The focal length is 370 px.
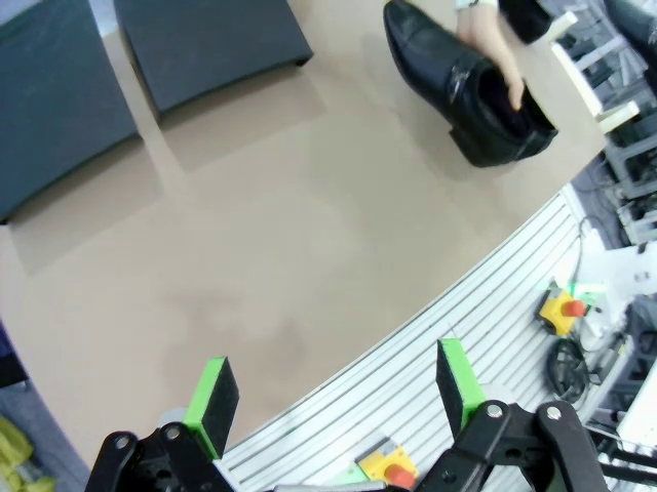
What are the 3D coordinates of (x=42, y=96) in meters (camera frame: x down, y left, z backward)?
(-0.182, 0.336, -0.310)

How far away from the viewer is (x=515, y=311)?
2.339ft

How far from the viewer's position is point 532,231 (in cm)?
75.3

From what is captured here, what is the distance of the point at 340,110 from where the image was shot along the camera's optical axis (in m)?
0.509

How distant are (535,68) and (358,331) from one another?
0.687m

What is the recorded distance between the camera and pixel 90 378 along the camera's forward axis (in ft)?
1.210

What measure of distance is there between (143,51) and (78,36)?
0.303ft

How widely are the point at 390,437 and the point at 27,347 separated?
595 mm

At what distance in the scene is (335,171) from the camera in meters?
0.493

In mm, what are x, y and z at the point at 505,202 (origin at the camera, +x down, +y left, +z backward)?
(-84, -292, -572)

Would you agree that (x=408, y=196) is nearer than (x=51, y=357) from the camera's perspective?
No

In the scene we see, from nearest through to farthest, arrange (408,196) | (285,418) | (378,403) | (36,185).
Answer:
(36,185) < (408,196) < (285,418) < (378,403)

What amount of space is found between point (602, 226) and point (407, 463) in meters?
2.193

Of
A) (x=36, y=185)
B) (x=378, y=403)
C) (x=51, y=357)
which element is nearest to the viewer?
(x=36, y=185)

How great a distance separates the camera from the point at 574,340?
2.393 ft

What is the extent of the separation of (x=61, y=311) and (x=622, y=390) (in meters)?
2.560

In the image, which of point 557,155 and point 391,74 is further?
point 557,155

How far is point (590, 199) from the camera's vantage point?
1926 millimetres

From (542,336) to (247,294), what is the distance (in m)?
0.659

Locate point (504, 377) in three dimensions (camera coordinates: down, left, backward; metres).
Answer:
(0.261, -0.362, -0.687)

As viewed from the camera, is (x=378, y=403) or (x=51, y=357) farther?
(x=378, y=403)

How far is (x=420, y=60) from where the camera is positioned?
41.2 cm

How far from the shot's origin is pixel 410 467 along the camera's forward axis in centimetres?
54.4
